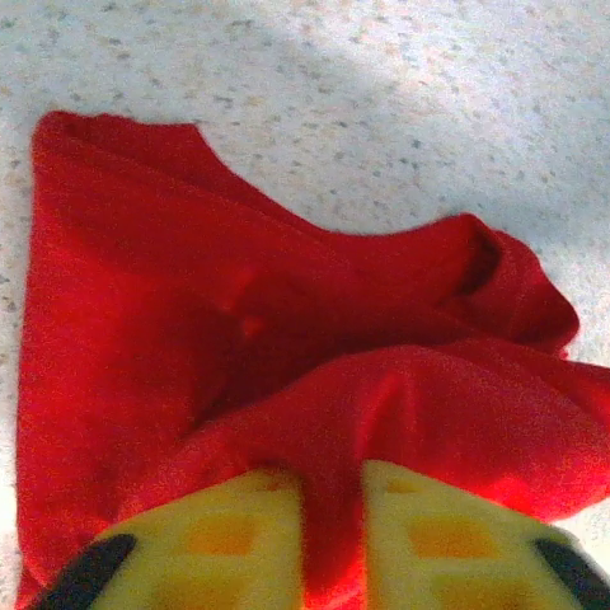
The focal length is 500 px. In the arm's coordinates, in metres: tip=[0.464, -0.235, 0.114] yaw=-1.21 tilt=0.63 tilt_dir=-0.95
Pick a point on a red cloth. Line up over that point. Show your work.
Red cloth: pixel (212, 337)
Going straight down, the gripper lands at: (186, 345)
Offset right in the picture ~ 0.009 m
Offset up in the picture ~ 0.001 m
Picture right, in the arm's axes = (cos(yaw), sin(yaw)) = (cos(-1.21), sin(-1.21)) = (0.353, -0.936)
Picture up, in the arm's axes = (-sin(yaw), cos(yaw)) = (0.936, 0.353)
Move = offset right * picture right + offset up * picture up = 0.009 * (0.353, -0.936) + 0.001 * (0.936, 0.353) = (0.004, -0.008) m
Target = tip + move = (0.464, -0.235) + (0.004, -0.008) = (0.468, -0.243) m
Distance to move = sqrt(0.004**2 + (-0.008)**2) = 0.009 m
Lined up before the move (within 0.02 m)? 0.009 < 0.02, so yes
